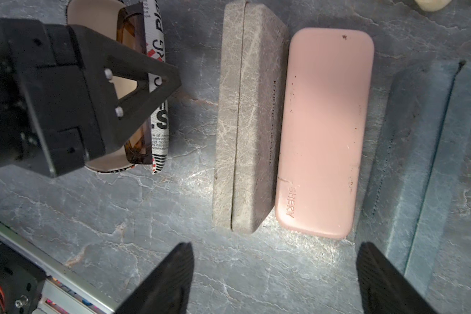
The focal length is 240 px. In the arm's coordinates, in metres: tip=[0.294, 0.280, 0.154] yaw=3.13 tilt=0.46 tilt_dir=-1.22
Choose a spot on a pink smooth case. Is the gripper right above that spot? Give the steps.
Pink smooth case: pixel (322, 129)
Where the gripper would land: (295, 180)
Error right in the picture ≈ 0.023 m
Error up in the picture ≈ 0.042 m
Picture right, in the arm's axes = (cos(yaw), sin(yaw)) = (cos(3.13), sin(3.13)) = (-1.000, 0.012)
Picture up, in the arm's axes = (-sin(yaw), cos(yaw)) = (-0.012, -1.000)
Move = error right × picture right + error up × picture up = 0.023 × (-1.000, 0.012) + 0.042 × (-0.012, -1.000) = (-0.024, -0.042) m
Goal = tip + move = (0.294, 0.280) + (-0.024, -0.042) = (0.270, 0.238) m
Length of the move = √((-0.024)² + (-0.042)²) = 0.048 m
Lined up (within 0.02 m)? 0.048 ≥ 0.02, so no
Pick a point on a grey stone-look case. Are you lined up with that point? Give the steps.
Grey stone-look case: pixel (246, 117)
Where the gripper would land: (295, 180)
Error right in the picture ≈ -0.033 m
Error up in the picture ≈ 0.051 m
Picture right, in the arm's axes = (cos(yaw), sin(yaw)) = (cos(3.13), sin(3.13)) = (-1.000, 0.012)
Picture up, in the arm's axes = (-sin(yaw), cos(yaw)) = (-0.012, -1.000)
Move = error right × picture right + error up × picture up = -0.033 × (-1.000, 0.012) + 0.051 × (-0.012, -1.000) = (0.032, -0.051) m
Goal = tip + move = (0.294, 0.280) + (0.032, -0.051) = (0.326, 0.229) m
Length of the move = √(0.032² + (-0.051)²) = 0.060 m
Lined up (within 0.02 m)? 0.060 ≥ 0.02, so no
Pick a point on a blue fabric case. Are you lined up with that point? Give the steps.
Blue fabric case: pixel (425, 155)
Where the gripper would land: (295, 180)
Error right in the picture ≈ 0.087 m
Error up in the picture ≈ 0.029 m
Picture right, in the arm's axes = (cos(yaw), sin(yaw)) = (cos(3.13), sin(3.13)) = (-1.000, 0.012)
Picture up, in the arm's axes = (-sin(yaw), cos(yaw)) = (-0.012, -1.000)
Move = error right × picture right + error up × picture up = 0.087 × (-1.000, 0.012) + 0.029 × (-0.012, -1.000) = (-0.087, -0.028) m
Goal = tip + move = (0.294, 0.280) + (-0.087, -0.028) = (0.207, 0.252) m
Length of the move = √((-0.087)² + (-0.028)²) = 0.091 m
Lined up (within 0.02 m)? 0.091 ≥ 0.02, so no
